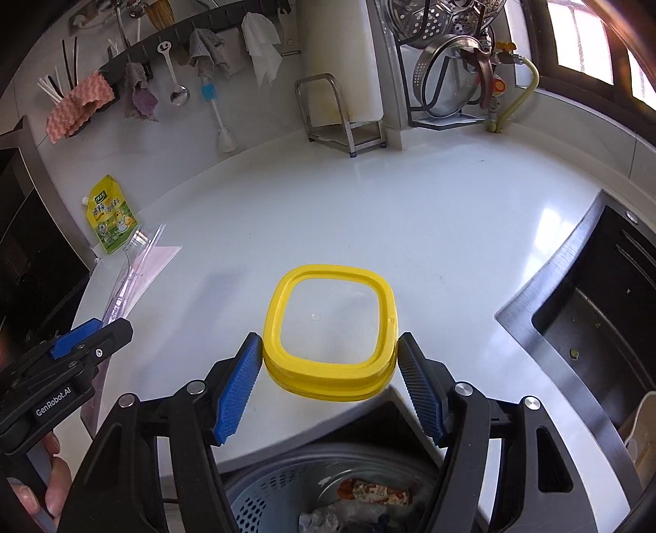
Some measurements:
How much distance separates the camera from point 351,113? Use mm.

358 millimeters.

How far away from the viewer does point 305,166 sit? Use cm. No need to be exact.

45 centimeters.

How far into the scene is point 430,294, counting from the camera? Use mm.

193 millimeters.

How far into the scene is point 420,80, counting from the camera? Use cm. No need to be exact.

29 centimeters.

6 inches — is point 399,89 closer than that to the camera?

No.

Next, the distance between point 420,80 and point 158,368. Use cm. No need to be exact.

52 centimeters.

